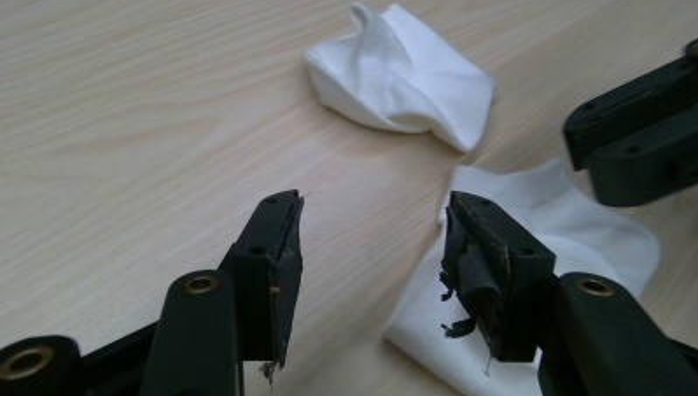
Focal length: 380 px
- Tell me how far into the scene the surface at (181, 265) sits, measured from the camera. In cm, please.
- Approx. 13.9 centimetres.
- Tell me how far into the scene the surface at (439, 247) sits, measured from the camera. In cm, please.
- Approx. 15.9 centimetres.
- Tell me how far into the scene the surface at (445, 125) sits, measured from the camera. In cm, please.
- Approx. 17.6 centimetres.
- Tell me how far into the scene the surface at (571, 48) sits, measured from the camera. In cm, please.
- Approx. 26.8 centimetres.
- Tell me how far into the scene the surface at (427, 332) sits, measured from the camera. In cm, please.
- Approx. 13.3 centimetres.
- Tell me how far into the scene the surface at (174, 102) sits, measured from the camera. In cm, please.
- Approx. 18.3 centimetres.
